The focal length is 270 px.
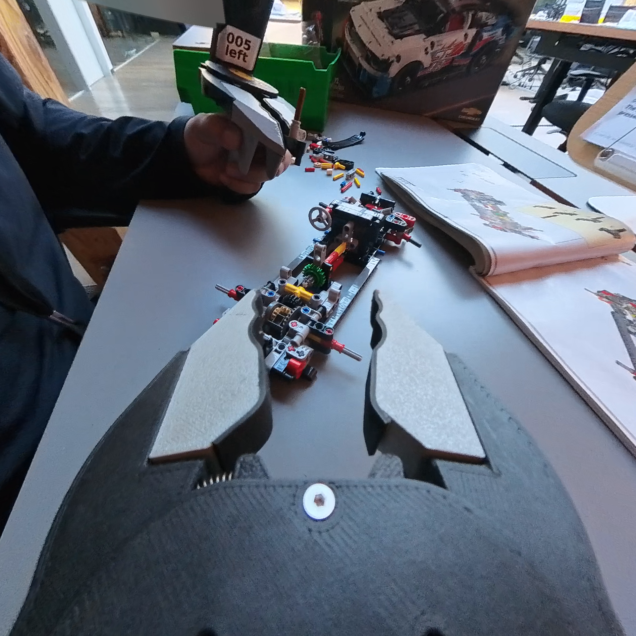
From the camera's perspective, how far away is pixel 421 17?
540 mm

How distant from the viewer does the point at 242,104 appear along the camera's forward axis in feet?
0.726

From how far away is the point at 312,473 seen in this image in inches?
6.13

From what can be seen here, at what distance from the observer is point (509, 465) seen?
0.060 meters

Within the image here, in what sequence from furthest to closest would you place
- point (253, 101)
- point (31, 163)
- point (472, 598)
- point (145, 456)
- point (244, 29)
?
point (31, 163), point (244, 29), point (253, 101), point (145, 456), point (472, 598)

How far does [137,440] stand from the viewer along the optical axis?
64mm

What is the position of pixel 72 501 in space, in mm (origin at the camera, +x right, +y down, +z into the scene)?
(-49, 36, 53)

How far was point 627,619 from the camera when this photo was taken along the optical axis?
0.405 feet

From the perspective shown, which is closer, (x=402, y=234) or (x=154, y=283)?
(x=154, y=283)

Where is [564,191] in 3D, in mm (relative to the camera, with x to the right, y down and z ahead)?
(387, -199, 419)

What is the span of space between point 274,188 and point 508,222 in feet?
0.978

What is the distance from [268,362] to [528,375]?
19.7cm

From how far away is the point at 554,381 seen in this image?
20.2cm

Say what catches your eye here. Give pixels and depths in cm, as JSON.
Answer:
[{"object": "printed set box", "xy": [430, 51], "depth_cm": 56.9}, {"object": "open instruction booklet", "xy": [499, 220], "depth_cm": 30.6}, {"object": "green bin", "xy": [292, 79], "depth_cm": 47.2}, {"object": "long brick chassis", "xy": [323, 275], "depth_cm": 22.5}]

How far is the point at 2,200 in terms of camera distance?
19.9cm

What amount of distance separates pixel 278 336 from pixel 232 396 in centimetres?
12.4

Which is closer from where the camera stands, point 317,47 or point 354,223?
point 354,223

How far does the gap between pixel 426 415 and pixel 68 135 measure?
1.495 ft
